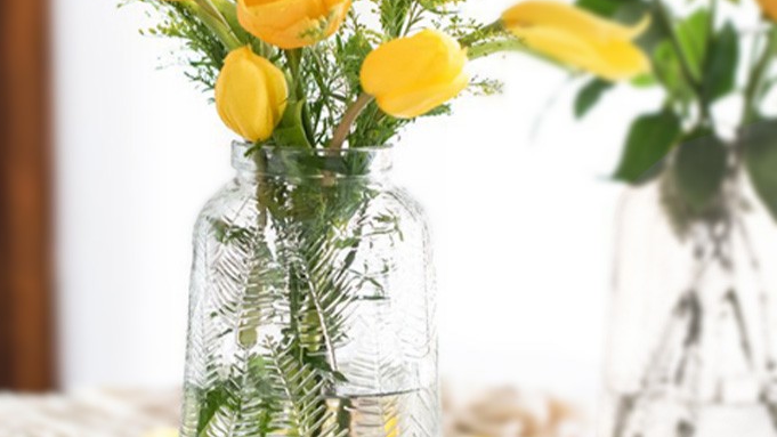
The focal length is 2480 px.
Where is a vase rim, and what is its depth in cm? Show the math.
Position in the image: (310, 160)
Edges: (232, 159), (391, 162)
Size in the image = √((391 − 232)² + (162 − 159)²) = 159 px
True size ≈ 7.3 cm
Distance = focal length × true size ÷ size in the image = 2480 × 7.3 ÷ 159 = 113.9 cm
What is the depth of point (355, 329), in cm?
113.4
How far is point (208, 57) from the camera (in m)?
1.173
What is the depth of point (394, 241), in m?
1.151
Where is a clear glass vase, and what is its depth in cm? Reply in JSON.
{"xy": [310, 374], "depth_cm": 112.4}
